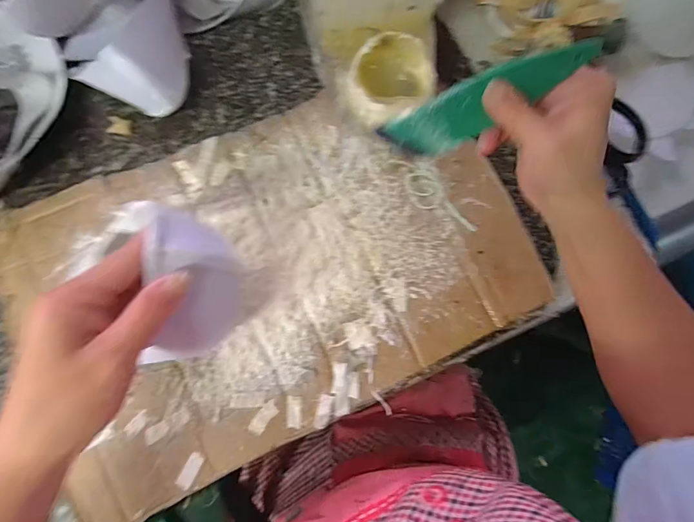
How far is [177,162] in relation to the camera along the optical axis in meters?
0.33

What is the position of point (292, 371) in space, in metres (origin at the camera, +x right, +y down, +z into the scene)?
(-0.046, 0.093, 0.307)

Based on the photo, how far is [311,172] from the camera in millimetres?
333

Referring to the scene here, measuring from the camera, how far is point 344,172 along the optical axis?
0.34 m

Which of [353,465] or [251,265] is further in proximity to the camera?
[353,465]

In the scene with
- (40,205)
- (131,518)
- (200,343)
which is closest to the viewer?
(200,343)

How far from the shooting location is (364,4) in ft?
0.93

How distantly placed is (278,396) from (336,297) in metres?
0.10

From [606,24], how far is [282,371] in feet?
1.47

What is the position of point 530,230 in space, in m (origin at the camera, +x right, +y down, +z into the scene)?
(0.170, -0.028, 0.336)

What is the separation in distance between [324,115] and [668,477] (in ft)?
1.17

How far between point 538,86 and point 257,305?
25.6 centimetres

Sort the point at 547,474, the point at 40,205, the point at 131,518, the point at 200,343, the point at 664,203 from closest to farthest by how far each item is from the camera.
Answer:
the point at 200,343 → the point at 131,518 → the point at 40,205 → the point at 664,203 → the point at 547,474

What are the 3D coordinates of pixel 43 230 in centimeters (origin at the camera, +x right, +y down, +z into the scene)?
(-26.8, -2.6, 32.1)

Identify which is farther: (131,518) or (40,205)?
(40,205)

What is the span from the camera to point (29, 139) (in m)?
0.31

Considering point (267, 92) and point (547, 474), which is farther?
point (547, 474)

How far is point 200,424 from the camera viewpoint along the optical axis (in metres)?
0.30

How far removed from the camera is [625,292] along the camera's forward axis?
23.6cm

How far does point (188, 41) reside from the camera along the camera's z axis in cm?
35.6

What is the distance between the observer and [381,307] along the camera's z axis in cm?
31.7

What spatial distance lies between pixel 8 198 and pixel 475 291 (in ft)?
1.41

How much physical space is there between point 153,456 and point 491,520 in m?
0.26
